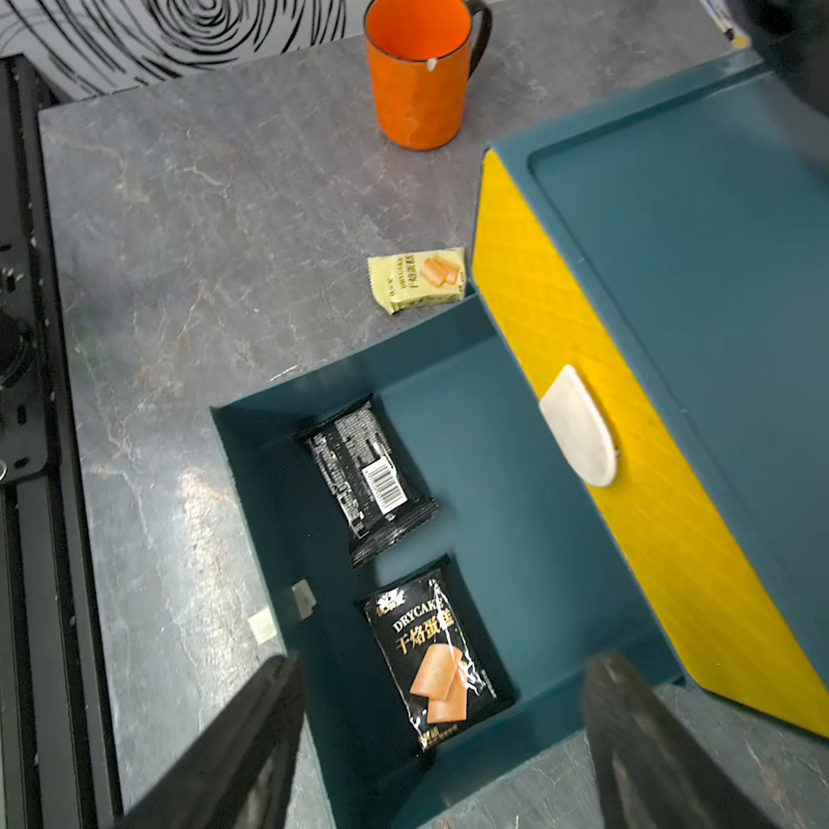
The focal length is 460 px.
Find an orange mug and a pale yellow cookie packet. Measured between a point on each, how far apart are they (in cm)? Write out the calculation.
Orange mug: pixel (418, 71), depth ≈ 36.7 cm
Pale yellow cookie packet: pixel (418, 278), depth ≈ 38.2 cm
Offset across the image ≈ 14.8 cm
Depth offset = 38.2 − 36.7 = 1.5 cm
Distance = √(offset across the image² + depth offset²) = √(14.8² + 1.5²) = 14.9 cm
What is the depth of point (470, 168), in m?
0.439
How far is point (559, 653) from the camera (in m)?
0.250
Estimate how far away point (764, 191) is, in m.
0.155
